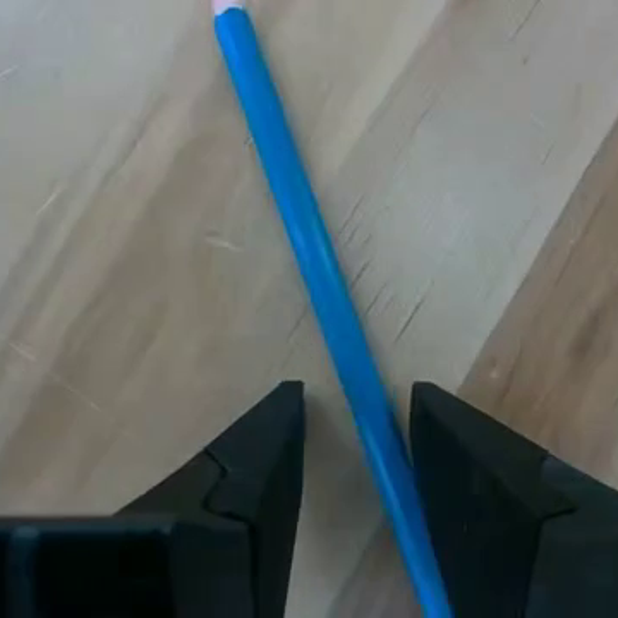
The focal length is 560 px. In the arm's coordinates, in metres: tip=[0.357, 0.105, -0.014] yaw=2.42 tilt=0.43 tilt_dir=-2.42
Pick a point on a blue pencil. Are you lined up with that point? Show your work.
Blue pencil: pixel (320, 294)
Going straight down, the gripper lands at: (365, 410)
Gap right in the image ≈ -0.009 m
Gap up in the image ≈ 0.023 m
Image right, in the arm's axes = (cos(yaw), sin(yaw)) = (cos(2.42), sin(2.42)) = (-0.751, 0.661)
Image up, in the arm's axes = (-sin(yaw), cos(yaw)) = (-0.661, -0.751)
Move = gap right × image right + gap up × image up = -0.009 × (-0.751, 0.661) + 0.023 × (-0.661, -0.751) = (-0.008, -0.023) m
Goal = tip + move = (0.357, 0.105) + (-0.008, -0.023) = (0.349, 0.082) m
Distance to move = √((-0.008)² + (-0.023)²) = 0.024 m
Lined up (within 0.02 m)? 0.024 ≥ 0.02, so no
